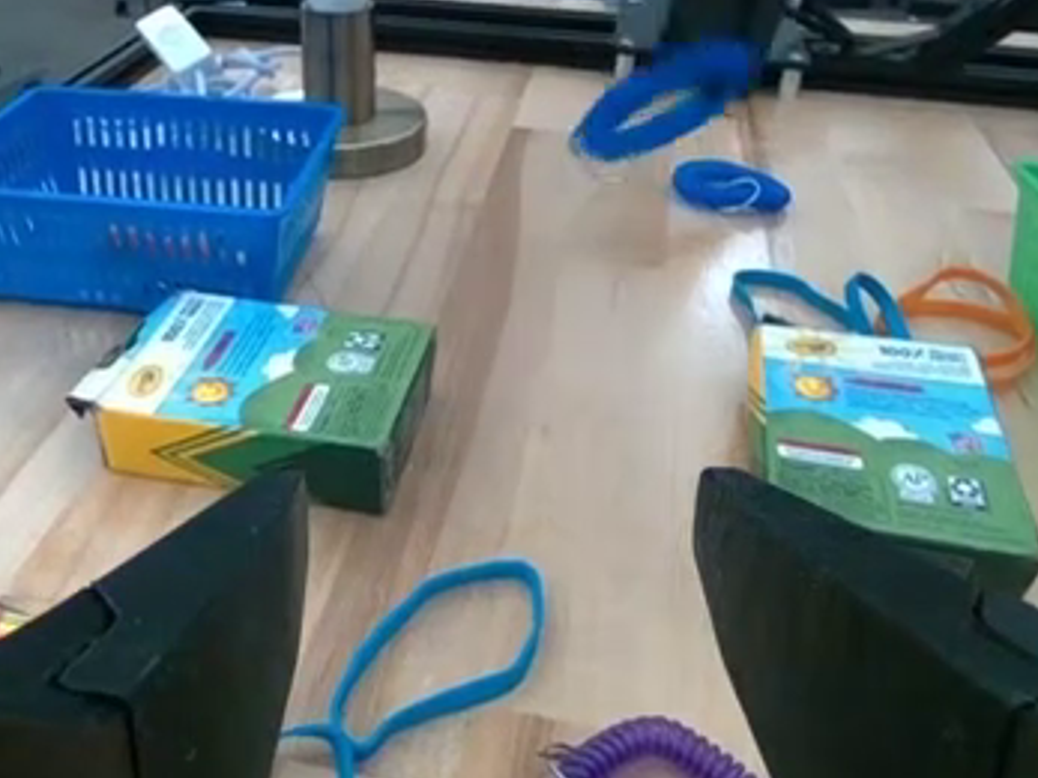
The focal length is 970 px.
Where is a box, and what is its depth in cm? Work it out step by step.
Location: (249, 387)
Edge pixels: (95, 369), (417, 421)
Size in pixels = √((417 − 95)² + (421 − 369)²) = 326 px
Actual size ≈ 10.9 cm
Distance from the camera = focal length × actual size / size in pixels = 970 × 10.9 / 326 = 32.4 cm
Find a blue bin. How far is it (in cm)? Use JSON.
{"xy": [169, 219], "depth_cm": 35.7}
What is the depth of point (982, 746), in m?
0.061
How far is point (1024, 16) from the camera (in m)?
0.596
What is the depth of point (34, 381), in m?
0.361
